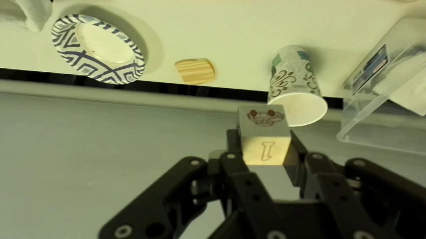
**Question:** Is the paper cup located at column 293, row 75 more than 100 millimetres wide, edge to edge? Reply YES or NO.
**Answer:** NO.

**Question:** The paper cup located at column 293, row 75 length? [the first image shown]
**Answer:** Lengthwise, the paper cup located at column 293, row 75 comes in at around 128 millimetres.

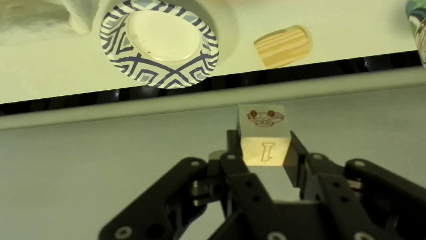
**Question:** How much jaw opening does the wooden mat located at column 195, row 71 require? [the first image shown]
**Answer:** The span of the wooden mat located at column 195, row 71 from edge to edge is 72 millimetres.

